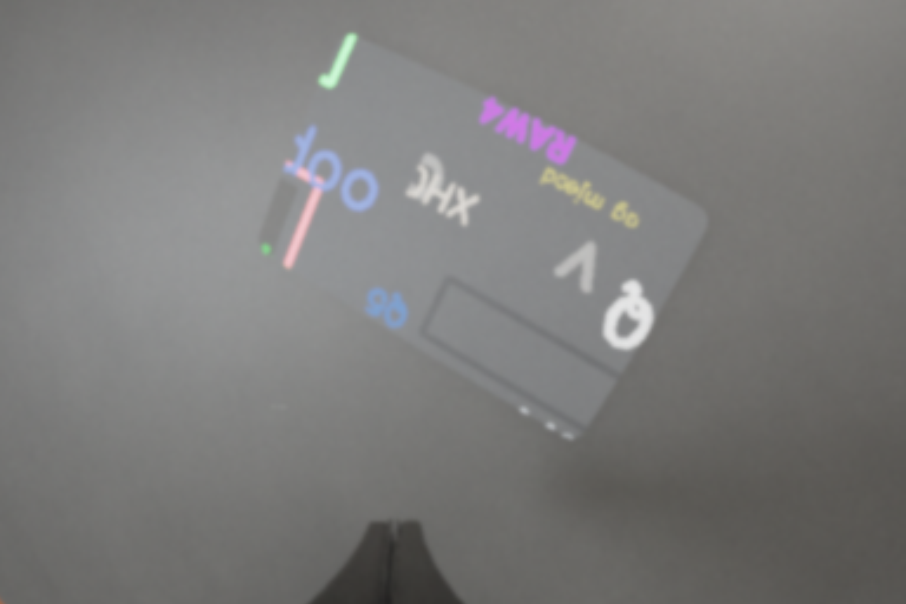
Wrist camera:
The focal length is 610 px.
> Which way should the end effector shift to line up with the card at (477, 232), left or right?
Right
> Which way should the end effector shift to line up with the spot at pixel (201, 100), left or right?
Left
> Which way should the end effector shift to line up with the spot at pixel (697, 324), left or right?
Right
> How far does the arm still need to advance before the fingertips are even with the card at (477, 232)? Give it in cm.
Roughly 3.1 cm
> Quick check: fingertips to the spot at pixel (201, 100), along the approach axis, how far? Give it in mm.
Roughly 58 mm
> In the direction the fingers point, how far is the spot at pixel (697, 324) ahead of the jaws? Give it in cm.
Roughly 1.5 cm
